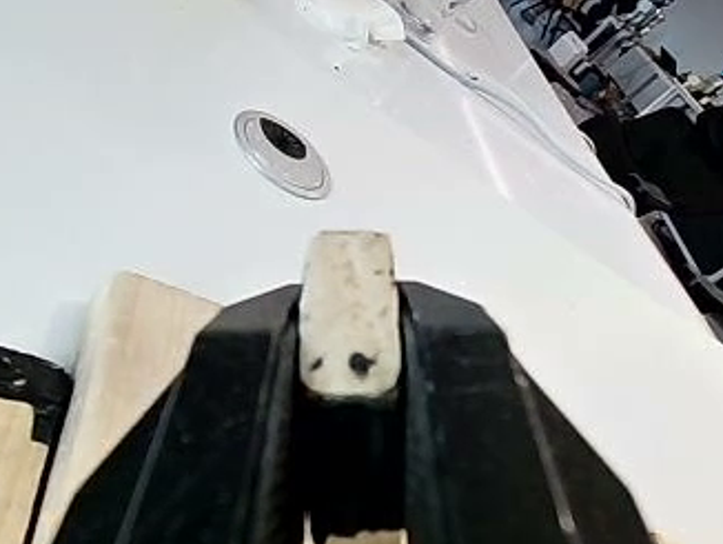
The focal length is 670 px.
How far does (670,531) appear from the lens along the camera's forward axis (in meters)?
0.369

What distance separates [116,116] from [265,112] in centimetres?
10.6

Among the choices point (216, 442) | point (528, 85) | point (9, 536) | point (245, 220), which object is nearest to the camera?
point (216, 442)

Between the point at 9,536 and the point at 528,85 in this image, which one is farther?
the point at 528,85

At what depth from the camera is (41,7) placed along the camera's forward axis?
27.3cm

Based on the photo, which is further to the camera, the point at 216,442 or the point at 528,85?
the point at 528,85

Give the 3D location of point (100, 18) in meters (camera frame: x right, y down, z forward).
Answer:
(-0.119, -0.115, 0.300)

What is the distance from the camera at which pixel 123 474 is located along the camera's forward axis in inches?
2.44

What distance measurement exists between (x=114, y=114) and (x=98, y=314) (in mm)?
118

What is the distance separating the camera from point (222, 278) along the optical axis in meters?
0.247

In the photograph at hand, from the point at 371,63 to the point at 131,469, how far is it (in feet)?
1.705

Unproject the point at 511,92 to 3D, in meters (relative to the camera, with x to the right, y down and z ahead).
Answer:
(0.187, -0.225, 0.838)

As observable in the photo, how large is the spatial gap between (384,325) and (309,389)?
0.47 inches

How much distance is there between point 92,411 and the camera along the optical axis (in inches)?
6.10

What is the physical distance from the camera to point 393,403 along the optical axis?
72 mm

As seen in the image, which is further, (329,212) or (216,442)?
(329,212)

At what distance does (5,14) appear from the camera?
0.838 feet

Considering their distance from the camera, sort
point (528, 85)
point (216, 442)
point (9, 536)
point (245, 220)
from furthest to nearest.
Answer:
point (528, 85) > point (245, 220) > point (9, 536) > point (216, 442)

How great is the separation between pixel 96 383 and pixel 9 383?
0.019 m

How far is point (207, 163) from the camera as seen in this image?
28.7 cm

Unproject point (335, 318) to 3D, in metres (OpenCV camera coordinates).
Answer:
(-0.003, 0.005, 0.078)

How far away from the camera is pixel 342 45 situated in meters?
0.527

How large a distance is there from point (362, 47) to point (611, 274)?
302 millimetres
